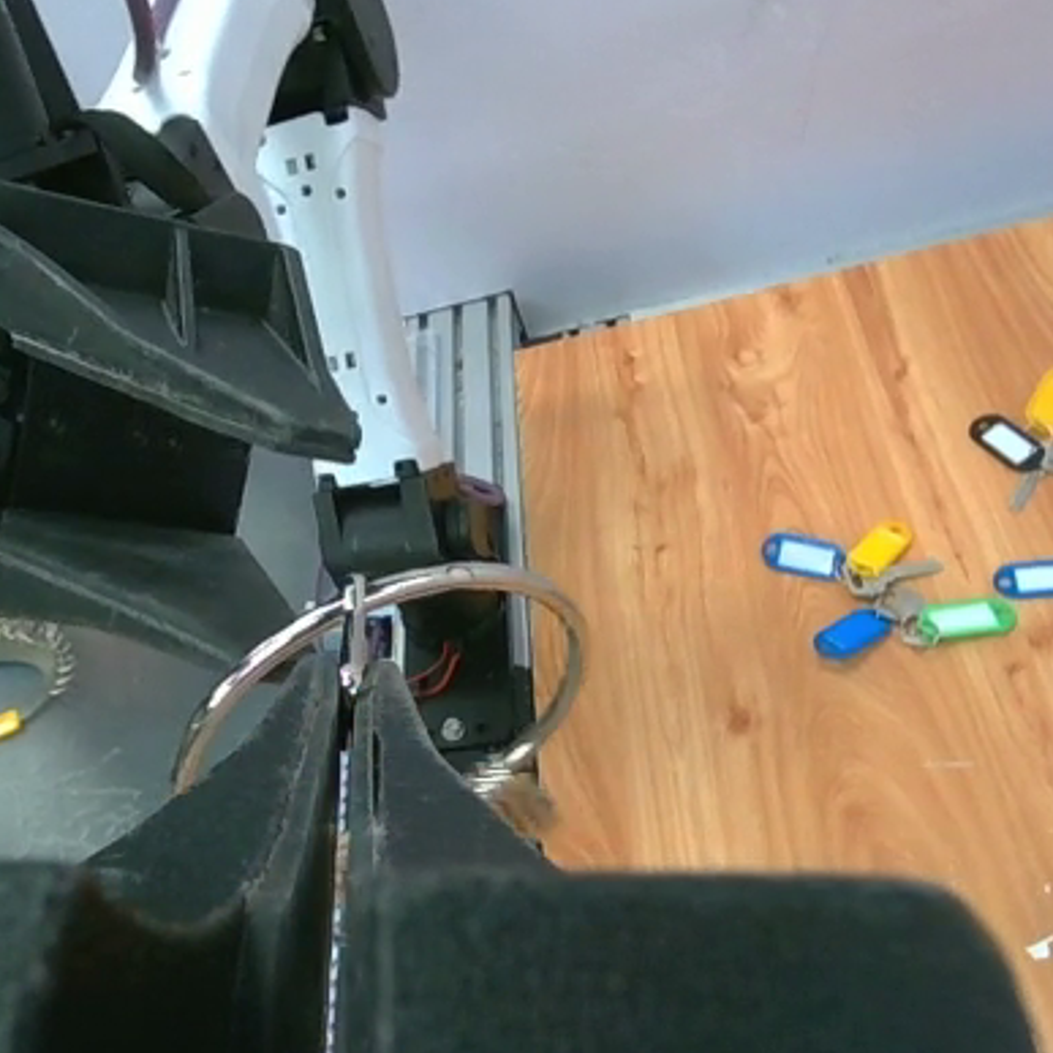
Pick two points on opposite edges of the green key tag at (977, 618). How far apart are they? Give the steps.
Real span: about 5.4 cm
Edges: (911, 628), (1016, 613)
Span in the image = sqrt((1016 - 911)^2 + (628 - 613)^2) = 106 px
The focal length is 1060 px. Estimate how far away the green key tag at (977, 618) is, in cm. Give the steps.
Distance from the camera = focal length * real span / span in the image = 1060 * 5.4 / 106 = 54.0 cm
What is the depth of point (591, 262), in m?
0.845
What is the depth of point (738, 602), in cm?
63.2
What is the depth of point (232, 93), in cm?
40.8
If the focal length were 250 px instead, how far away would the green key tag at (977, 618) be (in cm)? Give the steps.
Distance from the camera = focal length * real span / span in the image = 250 * 5.4 / 106 = 12.7 cm
